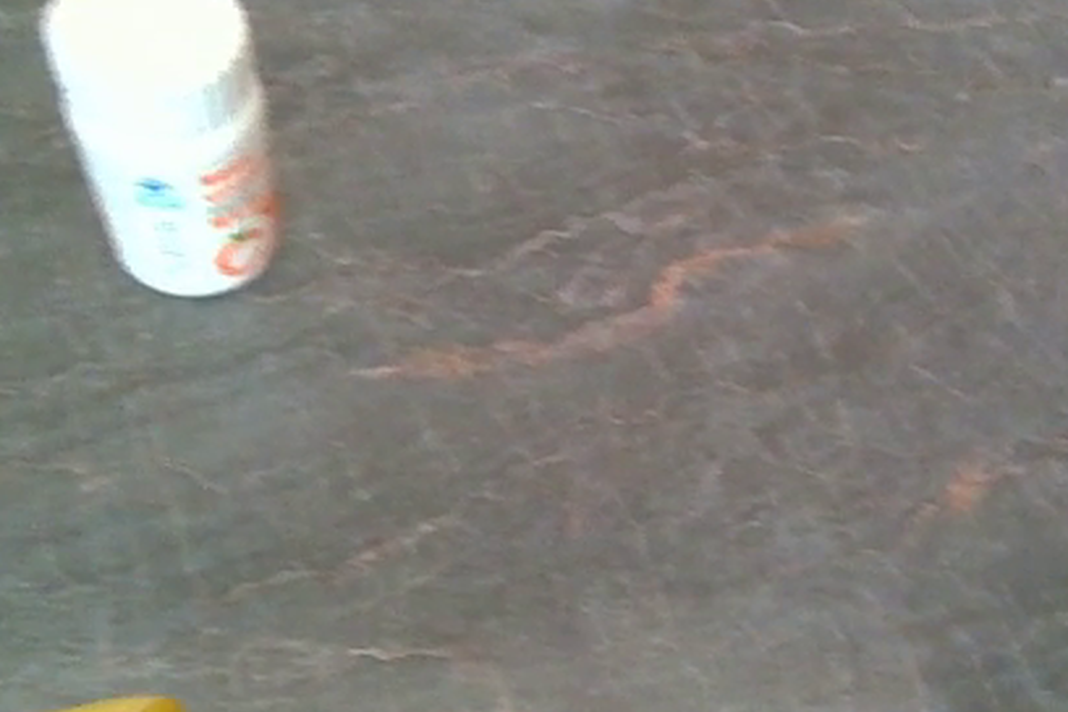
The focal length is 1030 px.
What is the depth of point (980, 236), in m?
0.381
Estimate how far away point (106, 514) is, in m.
0.254
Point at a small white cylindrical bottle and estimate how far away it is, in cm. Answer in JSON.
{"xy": [168, 129], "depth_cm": 23.2}
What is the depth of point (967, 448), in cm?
33.2
